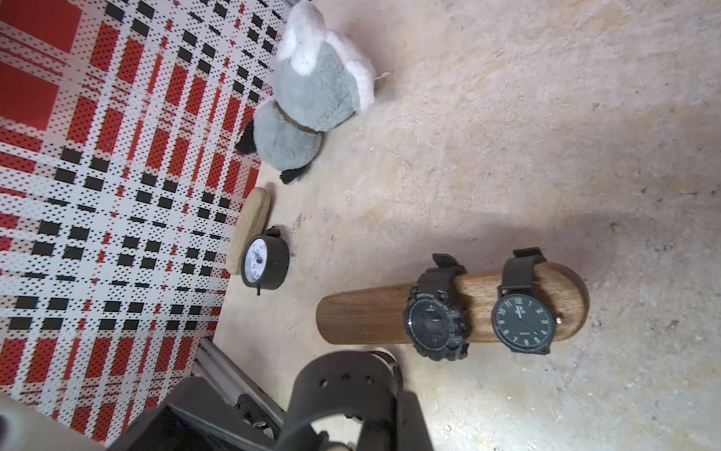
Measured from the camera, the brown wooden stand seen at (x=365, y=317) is 29.8cm away.
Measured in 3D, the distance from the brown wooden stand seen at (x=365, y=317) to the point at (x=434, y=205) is 15.4cm.
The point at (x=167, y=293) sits 64.1cm from the camera.
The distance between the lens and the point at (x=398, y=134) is 44.0cm.
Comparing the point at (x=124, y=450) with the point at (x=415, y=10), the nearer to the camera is the point at (x=124, y=450).
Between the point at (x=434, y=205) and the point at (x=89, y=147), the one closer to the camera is the point at (x=434, y=205).
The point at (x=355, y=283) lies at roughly 43.2cm from the camera.
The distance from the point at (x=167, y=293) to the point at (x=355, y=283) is 42.5cm.
